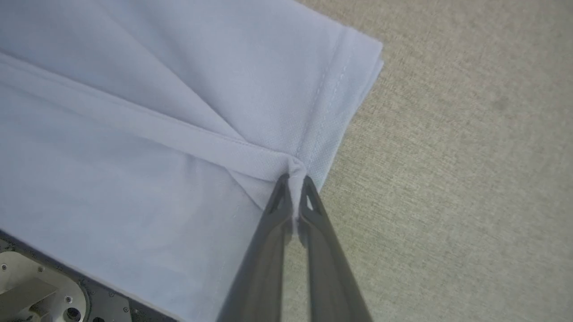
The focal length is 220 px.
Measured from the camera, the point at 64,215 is 11.6 cm away.
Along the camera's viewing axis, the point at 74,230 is 11.6 cm out.
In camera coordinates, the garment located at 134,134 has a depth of 11.2 cm.
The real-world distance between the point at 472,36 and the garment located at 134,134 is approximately 18.3 cm.
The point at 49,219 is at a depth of 11.6 cm.
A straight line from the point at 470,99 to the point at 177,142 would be 15.2 cm long.
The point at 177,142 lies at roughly 11.1 cm from the camera.
